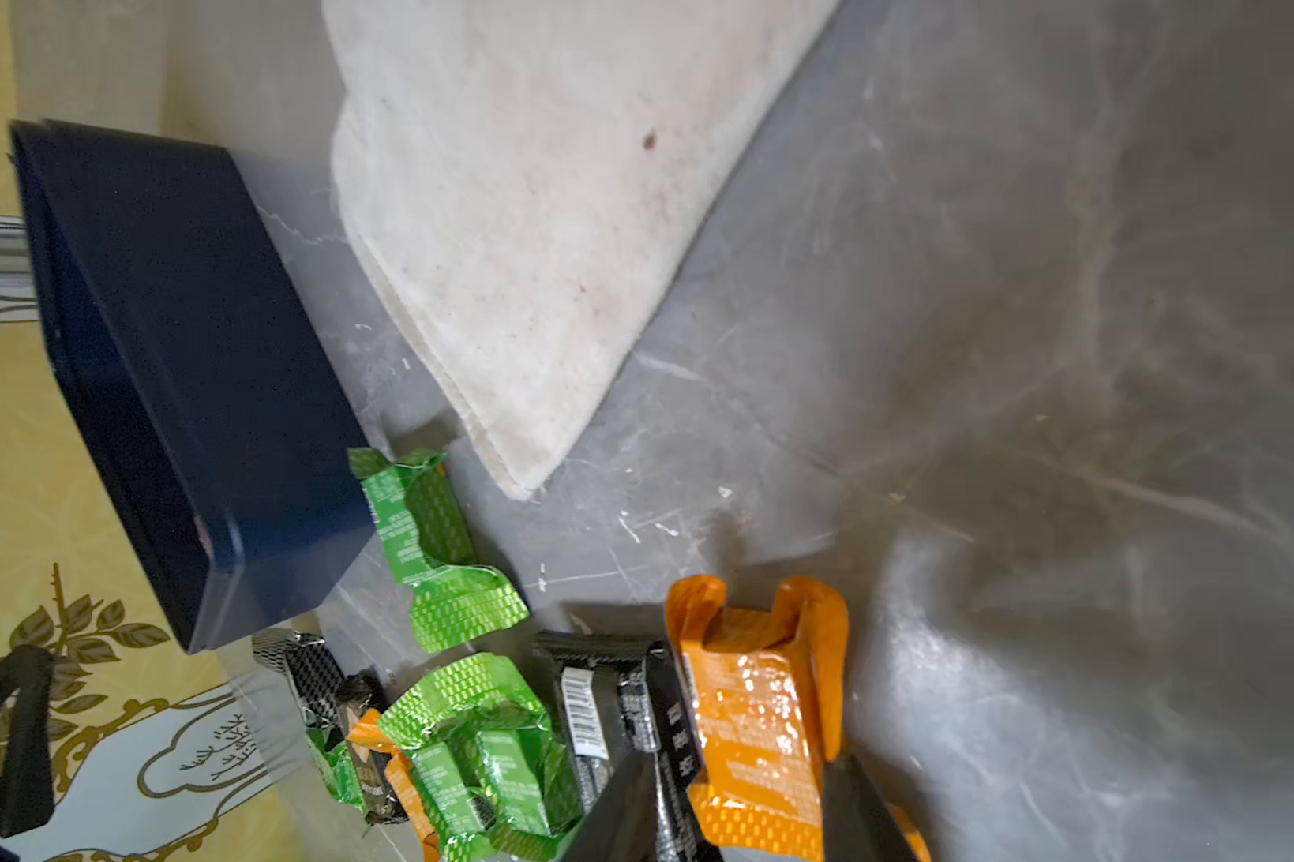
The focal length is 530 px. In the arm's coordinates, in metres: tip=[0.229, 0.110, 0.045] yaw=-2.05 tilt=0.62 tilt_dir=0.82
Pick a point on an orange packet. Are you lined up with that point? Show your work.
Orange packet: pixel (759, 721)
Going straight down, the gripper lands at: (790, 703)
Error right in the picture ~ -0.008 m
Error up in the picture ~ -0.009 m
Picture right, in the arm's axes = (cos(yaw), sin(yaw)) = (cos(-2.05), sin(-2.05)) = (-0.461, -0.887)
Picture up, in the arm's axes = (-sin(yaw), cos(yaw)) = (0.887, -0.461)
Move = error right * picture right + error up * picture up = -0.008 * (-0.461, -0.887) + (-0.009) * (0.887, -0.461) = (-0.004, 0.011) m
New position = tip + move = (0.229, 0.110) + (-0.004, 0.011) = (0.225, 0.121) m
Length of the move = sqrt((-0.004)**2 + 0.011**2) = 0.012 m
Lined up (within 0.02 m)? 0.012 < 0.02, so yes
